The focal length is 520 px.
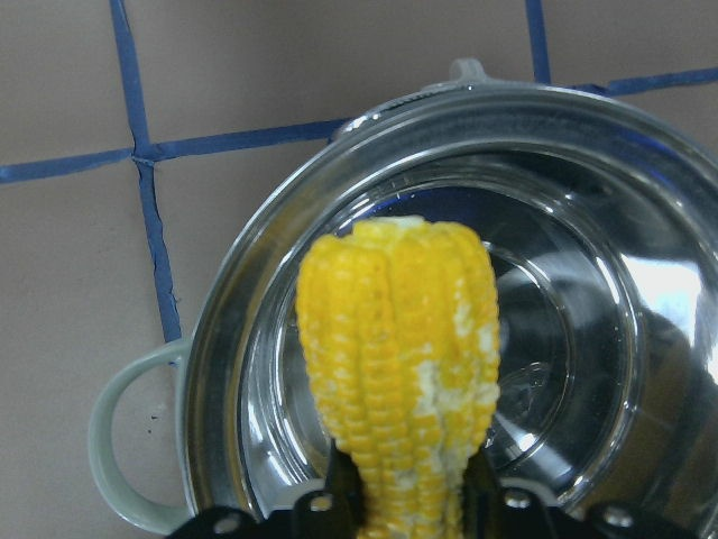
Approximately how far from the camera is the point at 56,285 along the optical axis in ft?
0.999

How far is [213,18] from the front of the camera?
30.2cm

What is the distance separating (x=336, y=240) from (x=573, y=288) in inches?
7.64

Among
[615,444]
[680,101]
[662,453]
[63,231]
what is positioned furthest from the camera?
[680,101]

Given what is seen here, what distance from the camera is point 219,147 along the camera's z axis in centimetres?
30.6

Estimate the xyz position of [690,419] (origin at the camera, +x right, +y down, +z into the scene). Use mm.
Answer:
(153, 69, 241)

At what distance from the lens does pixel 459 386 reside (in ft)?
0.406

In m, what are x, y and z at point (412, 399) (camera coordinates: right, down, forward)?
(0.012, 0.030, 0.121)

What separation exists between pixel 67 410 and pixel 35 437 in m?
0.025

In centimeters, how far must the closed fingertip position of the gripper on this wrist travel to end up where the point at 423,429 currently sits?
4.3

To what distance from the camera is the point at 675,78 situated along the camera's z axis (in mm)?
325

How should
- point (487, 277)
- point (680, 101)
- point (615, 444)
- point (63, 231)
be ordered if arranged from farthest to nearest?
1. point (680, 101)
2. point (63, 231)
3. point (615, 444)
4. point (487, 277)

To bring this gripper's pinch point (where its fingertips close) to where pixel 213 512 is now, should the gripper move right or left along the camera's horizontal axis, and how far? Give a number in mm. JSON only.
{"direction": "left", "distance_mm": 44}

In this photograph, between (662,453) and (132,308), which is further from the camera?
(132,308)

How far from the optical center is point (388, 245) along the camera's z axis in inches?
4.88

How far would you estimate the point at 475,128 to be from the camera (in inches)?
7.33

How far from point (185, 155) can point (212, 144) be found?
0.017 m

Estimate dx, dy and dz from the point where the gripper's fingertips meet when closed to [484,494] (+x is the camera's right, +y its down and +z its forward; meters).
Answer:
(0.014, -0.008, -0.046)

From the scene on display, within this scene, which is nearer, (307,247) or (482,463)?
(482,463)

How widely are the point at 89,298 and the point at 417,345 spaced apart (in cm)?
25.6

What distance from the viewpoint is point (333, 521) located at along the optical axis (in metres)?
0.108

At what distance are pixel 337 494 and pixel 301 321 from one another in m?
0.041

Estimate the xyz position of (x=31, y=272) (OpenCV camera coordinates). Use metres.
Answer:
(-0.193, 0.000, 0.303)

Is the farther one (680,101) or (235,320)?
(680,101)

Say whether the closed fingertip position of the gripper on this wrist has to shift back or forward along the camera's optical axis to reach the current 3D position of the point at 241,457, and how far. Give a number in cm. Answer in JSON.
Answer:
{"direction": "forward", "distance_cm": 3.7}

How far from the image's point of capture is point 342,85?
0.309 metres

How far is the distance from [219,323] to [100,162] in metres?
0.177
